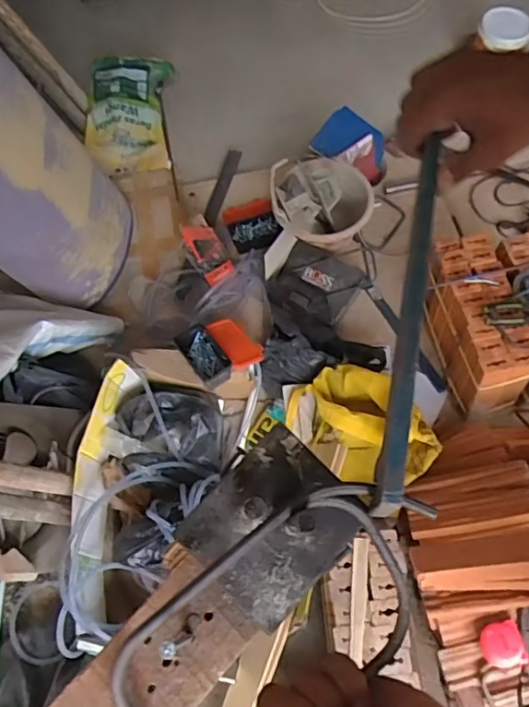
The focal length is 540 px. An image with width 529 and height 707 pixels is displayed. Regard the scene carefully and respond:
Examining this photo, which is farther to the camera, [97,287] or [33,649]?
[97,287]

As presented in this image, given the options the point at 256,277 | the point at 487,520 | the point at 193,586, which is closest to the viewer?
the point at 193,586

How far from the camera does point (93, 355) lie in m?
1.348

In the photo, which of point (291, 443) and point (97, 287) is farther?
point (97, 287)

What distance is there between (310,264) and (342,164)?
10.17 inches

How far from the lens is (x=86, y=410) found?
1.266 metres

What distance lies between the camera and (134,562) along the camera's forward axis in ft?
3.376

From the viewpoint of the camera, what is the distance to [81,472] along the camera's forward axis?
1.089 m

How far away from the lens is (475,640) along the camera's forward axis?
3.086 feet

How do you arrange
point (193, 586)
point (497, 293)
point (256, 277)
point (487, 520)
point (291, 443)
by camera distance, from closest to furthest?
point (193, 586) → point (291, 443) → point (487, 520) → point (497, 293) → point (256, 277)

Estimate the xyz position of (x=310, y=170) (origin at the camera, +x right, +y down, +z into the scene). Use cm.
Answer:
(11.6, -46.4, 137.0)

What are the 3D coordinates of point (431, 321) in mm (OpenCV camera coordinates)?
(427, -81, 1380)

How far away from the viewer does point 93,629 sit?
0.924 m

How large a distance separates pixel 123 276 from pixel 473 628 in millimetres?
1127

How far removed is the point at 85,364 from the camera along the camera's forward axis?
1.338m

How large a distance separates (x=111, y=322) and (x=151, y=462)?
0.415 m

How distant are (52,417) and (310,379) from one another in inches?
23.39

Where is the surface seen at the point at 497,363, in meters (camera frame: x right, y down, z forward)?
(0.479, 0.020, 1.112)

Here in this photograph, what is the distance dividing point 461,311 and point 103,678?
1047 millimetres

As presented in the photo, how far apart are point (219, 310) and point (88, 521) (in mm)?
579

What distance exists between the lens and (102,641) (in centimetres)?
92.2

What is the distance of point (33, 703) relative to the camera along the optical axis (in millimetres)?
967

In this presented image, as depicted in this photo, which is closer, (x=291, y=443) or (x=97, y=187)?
(x=291, y=443)
